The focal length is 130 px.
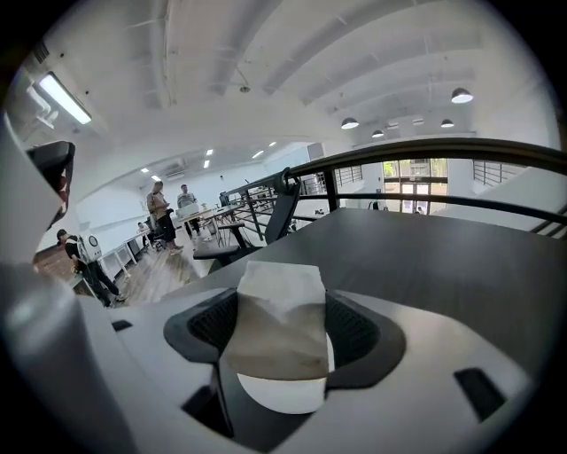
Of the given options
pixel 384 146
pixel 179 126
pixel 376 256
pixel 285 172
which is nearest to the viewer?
pixel 376 256

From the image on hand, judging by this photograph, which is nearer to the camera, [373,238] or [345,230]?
[373,238]

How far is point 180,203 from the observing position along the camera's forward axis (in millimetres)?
3544

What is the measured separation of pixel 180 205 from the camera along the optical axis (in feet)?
11.665

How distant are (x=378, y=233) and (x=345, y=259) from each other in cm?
17.5

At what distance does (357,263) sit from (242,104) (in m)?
4.253

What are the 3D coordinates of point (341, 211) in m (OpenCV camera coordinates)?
(0.308, -0.074, 0.663)

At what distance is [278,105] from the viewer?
3.195 metres

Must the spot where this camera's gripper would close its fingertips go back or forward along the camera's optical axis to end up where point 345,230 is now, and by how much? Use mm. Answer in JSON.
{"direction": "forward", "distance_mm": 346}

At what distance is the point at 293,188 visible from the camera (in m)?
0.736

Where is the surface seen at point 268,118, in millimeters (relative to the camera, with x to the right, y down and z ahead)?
(-380, -3012, 3165)

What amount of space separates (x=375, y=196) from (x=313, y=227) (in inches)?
14.71

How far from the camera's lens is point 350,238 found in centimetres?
39.6

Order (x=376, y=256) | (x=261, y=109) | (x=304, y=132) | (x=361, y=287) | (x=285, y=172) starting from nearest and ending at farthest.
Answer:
(x=361, y=287), (x=376, y=256), (x=285, y=172), (x=261, y=109), (x=304, y=132)

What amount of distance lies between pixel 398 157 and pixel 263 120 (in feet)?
12.784

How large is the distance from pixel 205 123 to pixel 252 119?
119.2 centimetres

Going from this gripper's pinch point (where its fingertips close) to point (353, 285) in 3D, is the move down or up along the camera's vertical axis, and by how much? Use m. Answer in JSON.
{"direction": "down", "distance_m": 0.064}

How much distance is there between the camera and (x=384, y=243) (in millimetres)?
321

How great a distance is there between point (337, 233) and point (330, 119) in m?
5.813

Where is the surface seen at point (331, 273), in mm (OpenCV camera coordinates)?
(109, 106, 278)

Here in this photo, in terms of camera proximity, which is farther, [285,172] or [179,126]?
[179,126]

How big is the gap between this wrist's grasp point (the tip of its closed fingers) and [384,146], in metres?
0.632

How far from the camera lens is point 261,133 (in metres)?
3.191

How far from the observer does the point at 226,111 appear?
2.583m

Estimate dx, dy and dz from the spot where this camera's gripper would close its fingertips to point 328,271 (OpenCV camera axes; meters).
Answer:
(0.111, 0.051, 0.180)

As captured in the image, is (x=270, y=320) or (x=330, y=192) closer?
(x=270, y=320)

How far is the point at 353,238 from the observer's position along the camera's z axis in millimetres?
386
